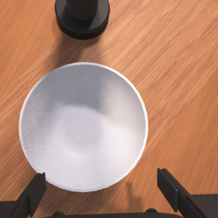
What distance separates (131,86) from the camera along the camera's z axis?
0.19 meters

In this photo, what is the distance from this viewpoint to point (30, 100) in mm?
168

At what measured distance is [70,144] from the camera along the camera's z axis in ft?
0.68

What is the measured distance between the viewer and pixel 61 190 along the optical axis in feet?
0.67

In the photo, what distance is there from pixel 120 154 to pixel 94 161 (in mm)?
39

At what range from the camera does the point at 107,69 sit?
18.5 cm

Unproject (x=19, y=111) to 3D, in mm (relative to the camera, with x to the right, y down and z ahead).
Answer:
(-142, 3, 206)

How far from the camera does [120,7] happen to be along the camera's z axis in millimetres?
254

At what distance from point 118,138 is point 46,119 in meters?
0.11

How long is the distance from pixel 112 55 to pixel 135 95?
0.312 ft

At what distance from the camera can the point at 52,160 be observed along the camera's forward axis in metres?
0.18

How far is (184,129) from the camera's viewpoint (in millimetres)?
248

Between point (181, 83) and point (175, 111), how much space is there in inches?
2.05

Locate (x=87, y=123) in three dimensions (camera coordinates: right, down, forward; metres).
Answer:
(-0.035, 0.022, 0.217)
